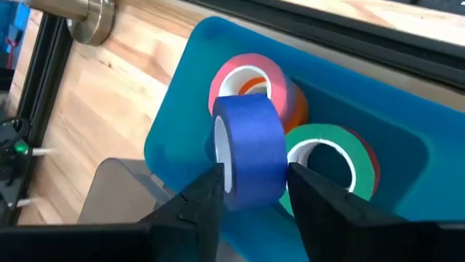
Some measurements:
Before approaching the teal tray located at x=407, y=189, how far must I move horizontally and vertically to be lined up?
right: 0.104 m, down: 0.036 m
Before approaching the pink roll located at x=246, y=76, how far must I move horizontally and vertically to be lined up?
left: 0.003 m, up: 0.032 m
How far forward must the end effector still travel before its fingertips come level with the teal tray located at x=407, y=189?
~0.037 m
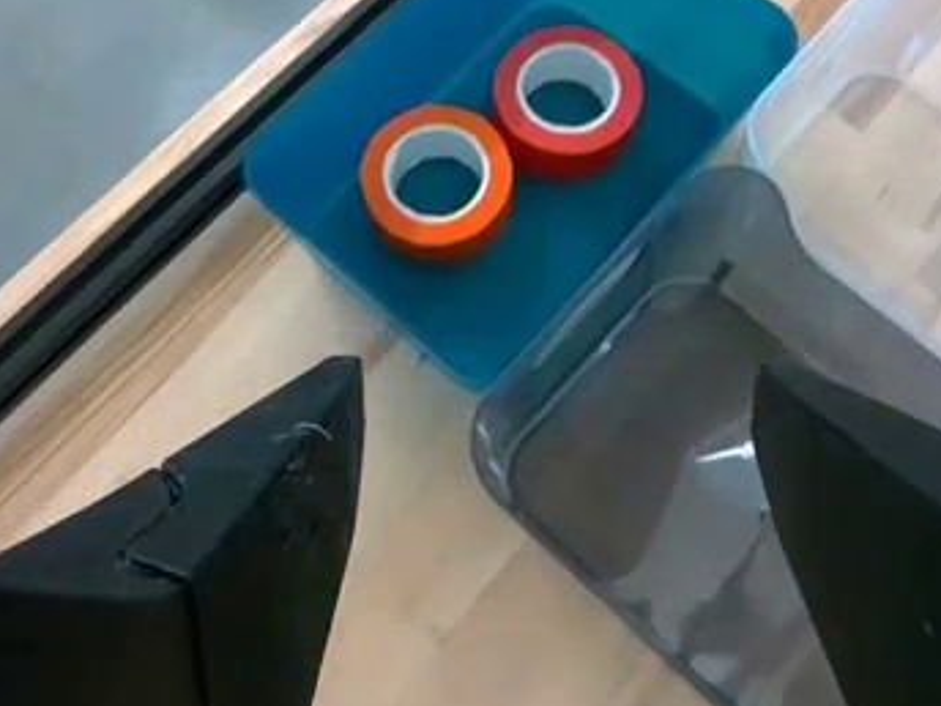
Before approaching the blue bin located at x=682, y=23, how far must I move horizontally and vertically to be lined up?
right: 0.073 m, up: 0.023 m
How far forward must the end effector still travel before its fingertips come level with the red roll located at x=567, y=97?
~0.291 m
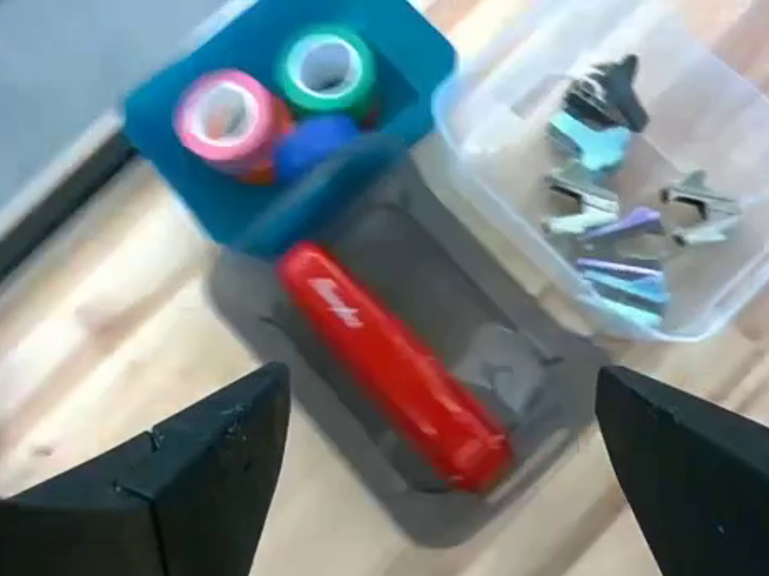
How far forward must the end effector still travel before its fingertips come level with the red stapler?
~0.163 m
